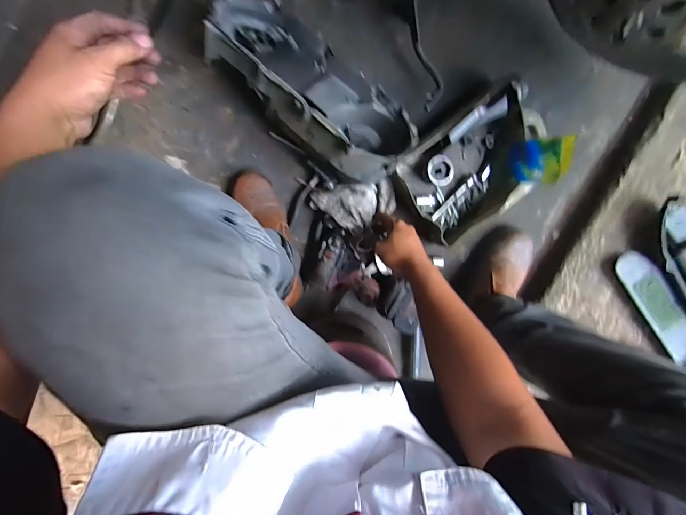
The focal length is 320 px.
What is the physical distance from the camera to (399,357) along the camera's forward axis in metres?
0.728

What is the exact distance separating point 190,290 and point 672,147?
1.090 meters

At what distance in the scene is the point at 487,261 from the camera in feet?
2.290

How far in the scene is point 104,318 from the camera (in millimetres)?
155

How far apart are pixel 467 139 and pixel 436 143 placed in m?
0.117

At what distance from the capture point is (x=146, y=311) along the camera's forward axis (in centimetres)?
16.3

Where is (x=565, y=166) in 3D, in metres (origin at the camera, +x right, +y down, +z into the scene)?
(0.411, -0.169, 0.579)

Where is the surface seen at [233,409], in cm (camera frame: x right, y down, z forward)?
(-7.9, 11.0, 23.3)

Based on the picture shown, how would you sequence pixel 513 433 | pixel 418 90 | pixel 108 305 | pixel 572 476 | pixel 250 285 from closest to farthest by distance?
pixel 108 305, pixel 250 285, pixel 572 476, pixel 513 433, pixel 418 90

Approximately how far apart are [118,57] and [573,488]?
54.0cm

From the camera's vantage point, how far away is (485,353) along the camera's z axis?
351mm

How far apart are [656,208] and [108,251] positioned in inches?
41.23

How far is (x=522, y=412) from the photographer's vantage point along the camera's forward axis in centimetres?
29.7

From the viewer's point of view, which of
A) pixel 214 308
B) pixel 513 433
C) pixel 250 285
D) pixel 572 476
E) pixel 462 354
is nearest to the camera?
pixel 214 308

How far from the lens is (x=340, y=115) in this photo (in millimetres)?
605

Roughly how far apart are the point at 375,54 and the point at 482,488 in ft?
2.367

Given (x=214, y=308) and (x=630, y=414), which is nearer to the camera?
(x=214, y=308)

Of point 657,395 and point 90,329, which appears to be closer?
point 90,329

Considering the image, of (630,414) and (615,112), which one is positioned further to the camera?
(615,112)

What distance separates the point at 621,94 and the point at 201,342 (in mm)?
972

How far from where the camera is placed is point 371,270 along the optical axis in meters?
0.690

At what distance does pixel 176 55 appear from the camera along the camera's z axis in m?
0.611

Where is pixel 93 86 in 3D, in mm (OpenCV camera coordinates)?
(-237, -162, 303)
